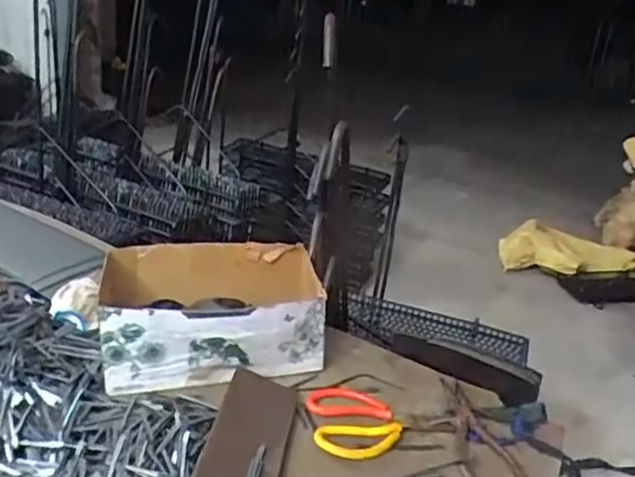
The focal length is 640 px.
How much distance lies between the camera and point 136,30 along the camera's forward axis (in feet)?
5.701

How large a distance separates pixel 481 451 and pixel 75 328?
554mm

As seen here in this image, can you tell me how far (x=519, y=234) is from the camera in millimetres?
2257

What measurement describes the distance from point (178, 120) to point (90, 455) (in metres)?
1.508

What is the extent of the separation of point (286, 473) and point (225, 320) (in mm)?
195

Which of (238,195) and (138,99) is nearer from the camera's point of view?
(238,195)

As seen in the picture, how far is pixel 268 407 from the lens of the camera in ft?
2.509

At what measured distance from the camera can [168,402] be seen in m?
0.753

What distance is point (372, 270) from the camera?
7.629 feet

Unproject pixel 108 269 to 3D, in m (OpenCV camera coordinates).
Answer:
(-0.298, 0.044, 0.909)

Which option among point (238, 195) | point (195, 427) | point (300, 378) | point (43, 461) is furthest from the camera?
point (238, 195)

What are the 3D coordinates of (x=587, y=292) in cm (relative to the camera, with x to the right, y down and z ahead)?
(89.0, 17.9, 209.6)

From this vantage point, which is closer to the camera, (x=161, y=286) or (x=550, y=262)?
(x=161, y=286)

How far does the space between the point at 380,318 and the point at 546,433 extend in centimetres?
45.7

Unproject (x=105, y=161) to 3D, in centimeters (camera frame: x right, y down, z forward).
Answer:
(-60.5, -21.9, 181.1)

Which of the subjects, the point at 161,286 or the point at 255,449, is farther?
the point at 161,286

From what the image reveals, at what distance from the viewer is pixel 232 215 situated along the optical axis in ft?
5.480

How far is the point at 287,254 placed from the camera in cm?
94.2

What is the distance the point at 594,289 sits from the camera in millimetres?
2093

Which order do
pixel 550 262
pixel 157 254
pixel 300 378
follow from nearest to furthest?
1. pixel 300 378
2. pixel 157 254
3. pixel 550 262

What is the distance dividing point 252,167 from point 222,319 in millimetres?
1916

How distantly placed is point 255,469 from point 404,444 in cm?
18.0

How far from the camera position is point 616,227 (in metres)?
2.304
